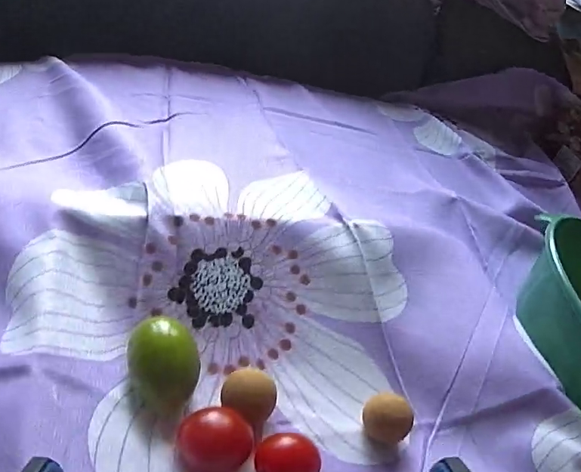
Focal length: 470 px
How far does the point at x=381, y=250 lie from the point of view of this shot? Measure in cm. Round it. I'd say 29 centimetres.
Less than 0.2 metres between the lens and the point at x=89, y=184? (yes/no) no
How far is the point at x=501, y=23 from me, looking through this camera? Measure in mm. That's 639 millimetres.
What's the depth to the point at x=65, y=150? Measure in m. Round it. About 0.33 metres.
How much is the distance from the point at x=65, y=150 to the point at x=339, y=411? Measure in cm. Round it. Around 28 centimetres.
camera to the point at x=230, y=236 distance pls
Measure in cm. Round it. Somewhere near 26 centimetres.
